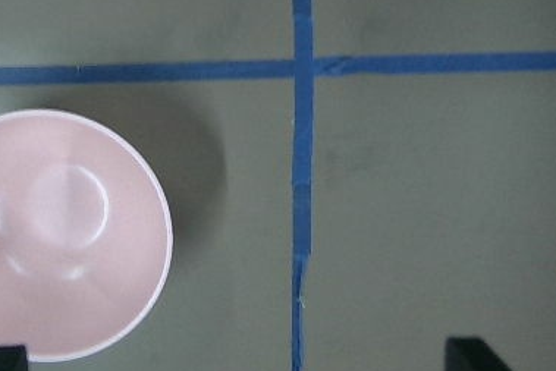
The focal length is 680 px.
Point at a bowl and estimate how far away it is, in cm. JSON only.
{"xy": [43, 233], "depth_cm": 36.1}
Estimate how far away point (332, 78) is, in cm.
35.2
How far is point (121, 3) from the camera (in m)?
0.347
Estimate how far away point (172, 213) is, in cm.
36.4
